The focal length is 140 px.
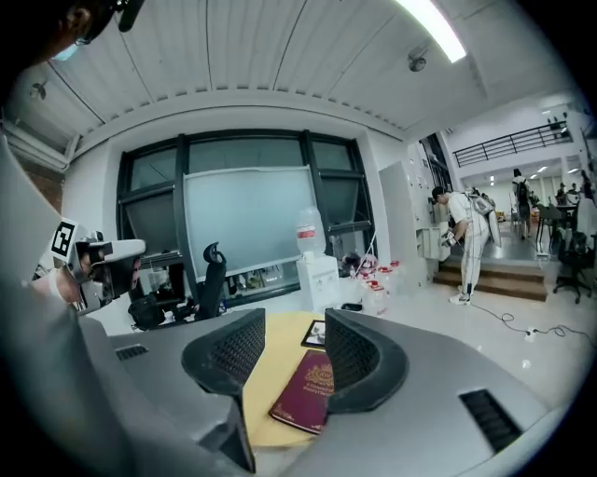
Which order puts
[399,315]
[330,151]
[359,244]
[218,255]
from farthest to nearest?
1. [359,244]
2. [330,151]
3. [399,315]
4. [218,255]

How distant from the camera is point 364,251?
229.6cm

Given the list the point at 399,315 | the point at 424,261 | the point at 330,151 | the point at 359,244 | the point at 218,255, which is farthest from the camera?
the point at 359,244

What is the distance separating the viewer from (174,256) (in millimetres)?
1258

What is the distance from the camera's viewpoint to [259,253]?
5.436 ft

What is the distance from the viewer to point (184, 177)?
1319 mm

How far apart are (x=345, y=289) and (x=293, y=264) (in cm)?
79.8

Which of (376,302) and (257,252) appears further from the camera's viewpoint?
(257,252)

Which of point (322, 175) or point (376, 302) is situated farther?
point (322, 175)

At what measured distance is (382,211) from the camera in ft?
6.145

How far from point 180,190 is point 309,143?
1.725 meters

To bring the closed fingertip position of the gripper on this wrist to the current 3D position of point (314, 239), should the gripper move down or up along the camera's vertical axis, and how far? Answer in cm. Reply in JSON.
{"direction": "up", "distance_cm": 5.4}

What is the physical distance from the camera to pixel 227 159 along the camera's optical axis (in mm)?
1586

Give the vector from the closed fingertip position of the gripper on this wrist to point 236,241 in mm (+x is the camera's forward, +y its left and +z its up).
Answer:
(1462, 687, 34)

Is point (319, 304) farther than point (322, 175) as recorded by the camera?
No

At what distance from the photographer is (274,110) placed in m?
1.323

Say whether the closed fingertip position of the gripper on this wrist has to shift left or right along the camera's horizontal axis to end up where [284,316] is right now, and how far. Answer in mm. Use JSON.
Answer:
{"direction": "left", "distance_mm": 50}

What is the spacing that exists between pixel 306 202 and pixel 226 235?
1.086m

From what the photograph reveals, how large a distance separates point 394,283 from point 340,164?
6.473ft

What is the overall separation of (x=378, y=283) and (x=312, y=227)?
2.878ft

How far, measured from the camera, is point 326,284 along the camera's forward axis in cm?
120.6

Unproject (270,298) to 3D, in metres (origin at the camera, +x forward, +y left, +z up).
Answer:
(1.635, 0.320, -0.713)

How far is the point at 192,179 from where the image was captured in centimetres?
138.7

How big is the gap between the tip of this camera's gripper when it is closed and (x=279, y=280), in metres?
1.919

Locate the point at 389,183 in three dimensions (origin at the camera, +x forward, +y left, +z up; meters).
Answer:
(1.676, -1.287, 0.791)

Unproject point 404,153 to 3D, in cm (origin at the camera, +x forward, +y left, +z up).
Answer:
(211.0, -210.9, 170.1)

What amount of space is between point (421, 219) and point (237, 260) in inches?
93.65
